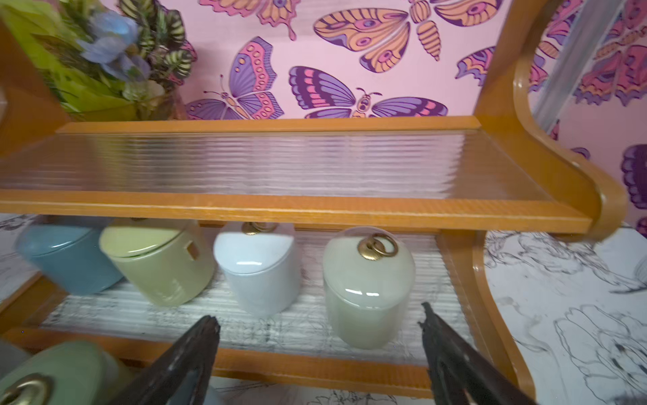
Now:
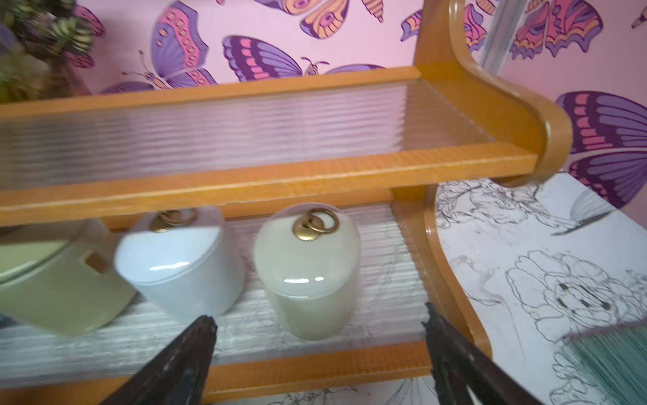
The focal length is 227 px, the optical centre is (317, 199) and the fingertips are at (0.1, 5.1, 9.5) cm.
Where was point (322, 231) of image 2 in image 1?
[384, 253]
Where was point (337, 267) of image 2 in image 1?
[393, 287]
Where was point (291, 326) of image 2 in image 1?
[342, 332]
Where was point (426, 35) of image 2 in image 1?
[488, 92]
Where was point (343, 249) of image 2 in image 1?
[400, 272]
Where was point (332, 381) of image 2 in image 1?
[376, 388]
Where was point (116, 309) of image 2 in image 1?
[196, 291]
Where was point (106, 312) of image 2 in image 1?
[190, 291]
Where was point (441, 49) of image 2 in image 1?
[504, 108]
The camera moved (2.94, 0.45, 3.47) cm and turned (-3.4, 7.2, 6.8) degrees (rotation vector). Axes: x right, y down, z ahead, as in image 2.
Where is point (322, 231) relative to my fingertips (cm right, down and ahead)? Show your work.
Match in image 1: (384, 253)
Lens distortion: small
Corrected for the turn = (384, 253) rotated by (3.4, -7.2, -6.8) degrees = (358, 231)
Disparity in x = 358 - 322 = 36 px
Pixels from centre = 358 - 317 = 41 px
Depth = (focal length * move right - pixels from centre * move ahead) / disparity = (227 * 2.94 - 41 * 3.47) / 36 = (667.38 - 142.27) / 36 = 525.11 / 36 = 14.6 cm
Right of the camera ≈ 0.3 cm
Down from the camera ≈ 1.9 cm
From the fingertips = (right, down, depth) - fingertips = (0.3, 1.9, 14.6) - (0.1, 5.1, 9.5) = (0.2, -3.2, 5.1) cm
Between the fingers? no
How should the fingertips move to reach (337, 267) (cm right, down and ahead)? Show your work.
Match in image 1: (393, 287)
Lens distortion: small
Corrected for the turn = (393, 287) rotated by (3.4, -7.2, -6.8) degrees = (370, 262)
Disparity in x = 370 - 337 = 33 px
Pixels from centre = 370 - 317 = 53 px
Depth = (focal length * move right - pixels from centre * move ahead) / disparity = (227 * 2.94 - 53 * 3.47) / 33 = (667.38 - 183.91) / 33 = 483.47 / 33 = 14.7 cm
Right of the camera ≈ 1.3 cm
Down from the camera ≈ 4.1 cm
From the fingertips = (right, down, depth) - fingertips = (1.3, 4.1, 14.7) - (0.1, 5.1, 9.5) = (1.2, -1.0, 5.2) cm
Between the fingers? no
